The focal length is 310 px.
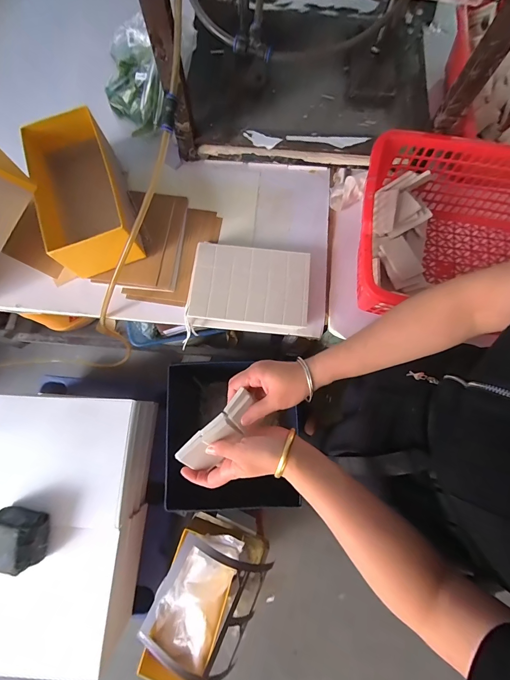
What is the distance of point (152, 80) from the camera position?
626mm

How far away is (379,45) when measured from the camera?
0.692 meters

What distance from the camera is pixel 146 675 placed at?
0.686m

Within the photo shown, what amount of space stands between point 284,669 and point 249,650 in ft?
0.469

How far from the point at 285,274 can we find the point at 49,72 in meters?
1.075

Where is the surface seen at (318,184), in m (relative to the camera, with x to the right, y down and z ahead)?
(0.152, -0.376, 0.739)

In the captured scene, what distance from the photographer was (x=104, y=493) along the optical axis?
35.43 inches

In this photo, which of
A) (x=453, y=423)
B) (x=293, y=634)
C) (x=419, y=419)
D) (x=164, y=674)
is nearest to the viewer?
(x=453, y=423)

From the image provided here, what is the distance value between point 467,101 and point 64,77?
114.9 centimetres

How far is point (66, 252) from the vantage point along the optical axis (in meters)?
0.568

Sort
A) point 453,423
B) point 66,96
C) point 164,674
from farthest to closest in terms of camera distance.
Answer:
point 66,96 > point 164,674 > point 453,423

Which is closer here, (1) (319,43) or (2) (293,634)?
(1) (319,43)

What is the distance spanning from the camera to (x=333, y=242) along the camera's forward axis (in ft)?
2.439

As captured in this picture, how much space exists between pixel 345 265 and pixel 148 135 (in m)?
0.560

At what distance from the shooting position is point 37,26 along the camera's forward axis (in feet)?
3.014

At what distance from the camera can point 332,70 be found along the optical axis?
2.317ft

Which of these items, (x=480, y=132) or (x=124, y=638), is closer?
(x=480, y=132)

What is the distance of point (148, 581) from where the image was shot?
1053 mm

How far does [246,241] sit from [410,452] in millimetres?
530

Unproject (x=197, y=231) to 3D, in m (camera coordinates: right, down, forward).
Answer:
(-0.133, -0.250, 0.705)

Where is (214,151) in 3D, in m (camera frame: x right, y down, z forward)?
(-0.093, -0.434, 0.706)

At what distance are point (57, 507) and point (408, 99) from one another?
54.30 inches

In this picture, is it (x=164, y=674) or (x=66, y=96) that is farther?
(x=66, y=96)
